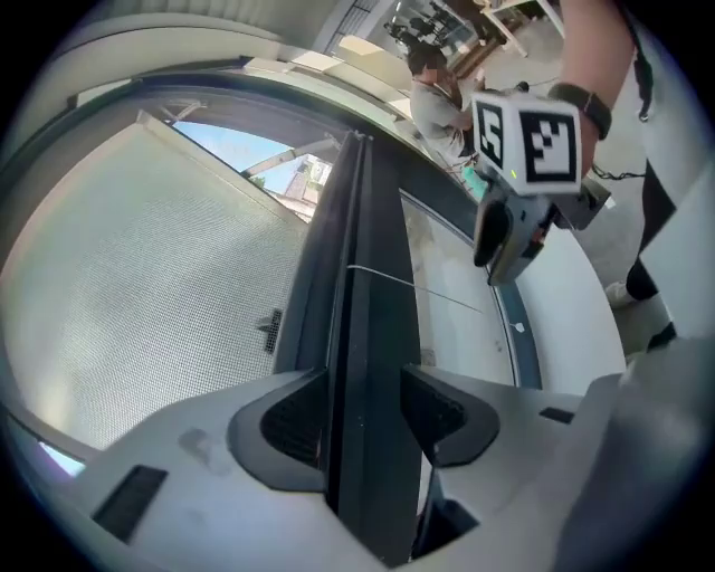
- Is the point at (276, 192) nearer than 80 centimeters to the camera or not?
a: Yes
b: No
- a
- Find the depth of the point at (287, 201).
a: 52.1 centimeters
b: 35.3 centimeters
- a
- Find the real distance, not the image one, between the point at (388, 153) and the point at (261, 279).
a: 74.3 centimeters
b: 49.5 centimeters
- b
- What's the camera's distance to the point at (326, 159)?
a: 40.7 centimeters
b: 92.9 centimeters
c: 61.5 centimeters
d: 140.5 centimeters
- a
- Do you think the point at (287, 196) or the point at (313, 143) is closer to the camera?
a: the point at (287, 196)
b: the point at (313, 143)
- b
